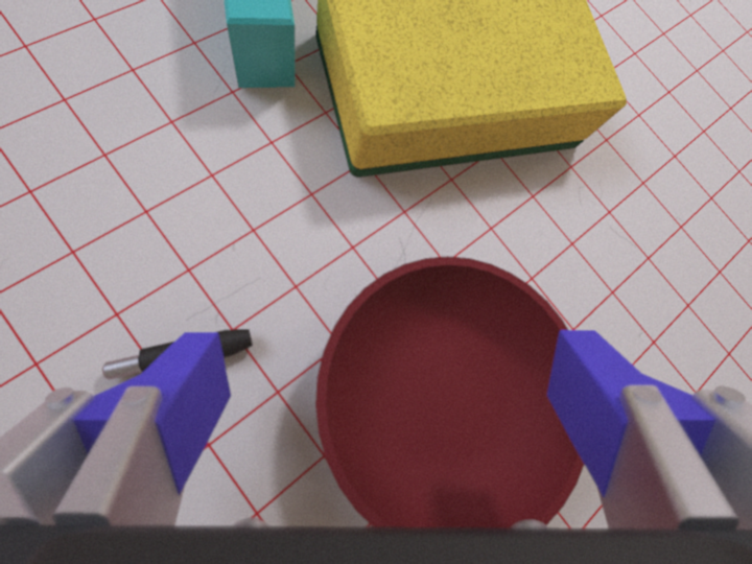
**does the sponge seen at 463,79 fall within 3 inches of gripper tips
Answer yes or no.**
no

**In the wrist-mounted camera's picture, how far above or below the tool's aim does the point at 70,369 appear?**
0.5 inches down

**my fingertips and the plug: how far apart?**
approx. 3.0 inches

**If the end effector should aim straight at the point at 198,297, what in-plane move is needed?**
2.5 inches to the left; 0.1 inches up

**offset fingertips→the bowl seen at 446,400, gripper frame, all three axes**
0.8 inches to the right; 1.2 inches down; 0.9 inches forward

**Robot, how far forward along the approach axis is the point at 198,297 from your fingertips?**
approx. 1.3 inches

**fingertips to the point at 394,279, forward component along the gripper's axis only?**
approx. 1.2 inches

